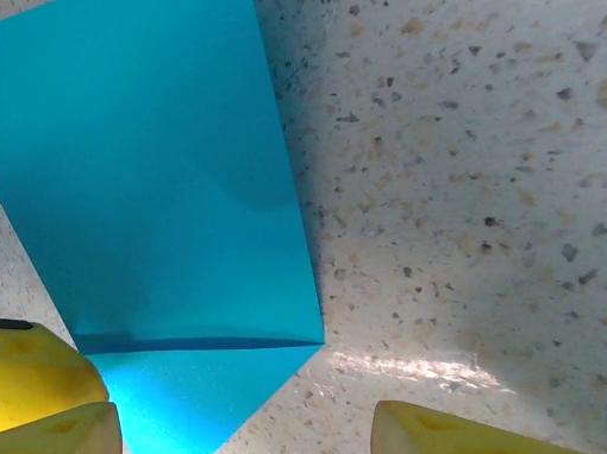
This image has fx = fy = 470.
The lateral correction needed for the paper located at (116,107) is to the left.
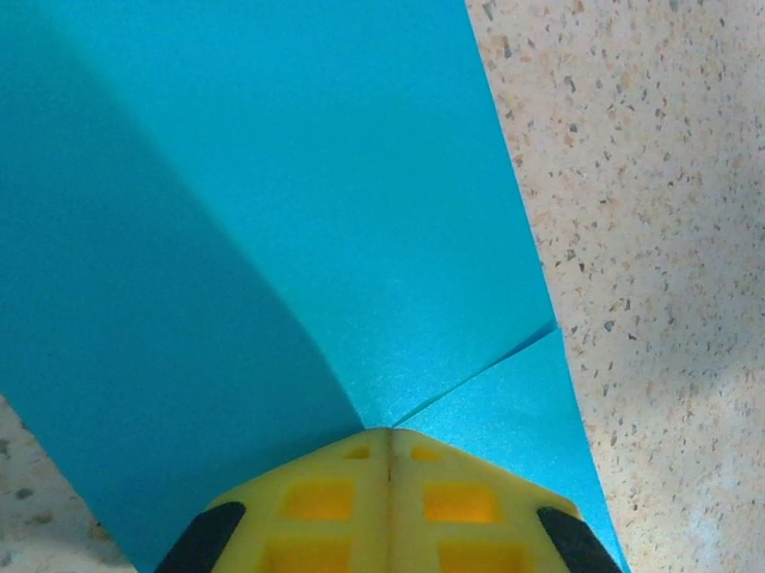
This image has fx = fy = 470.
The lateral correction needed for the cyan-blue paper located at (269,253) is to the left.
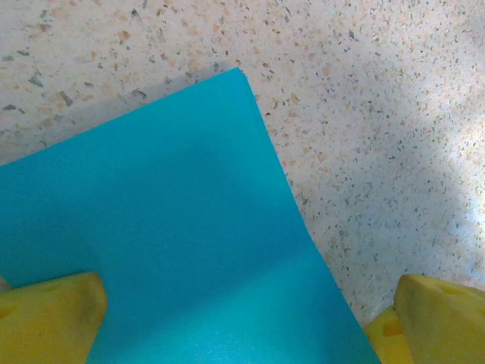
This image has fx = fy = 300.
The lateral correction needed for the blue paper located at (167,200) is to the left.
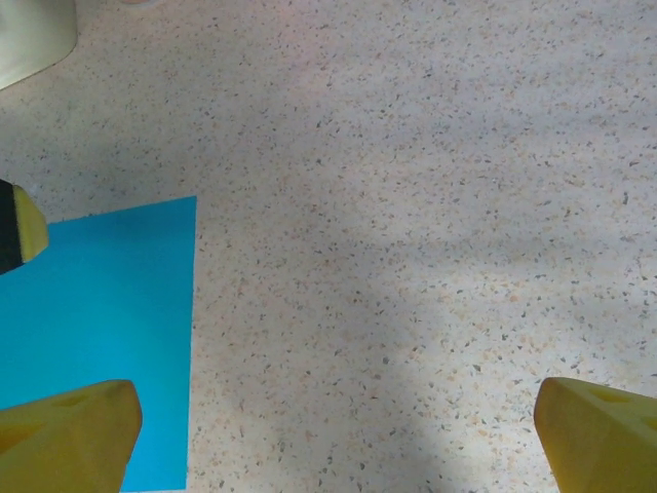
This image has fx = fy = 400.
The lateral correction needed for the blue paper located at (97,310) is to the left.
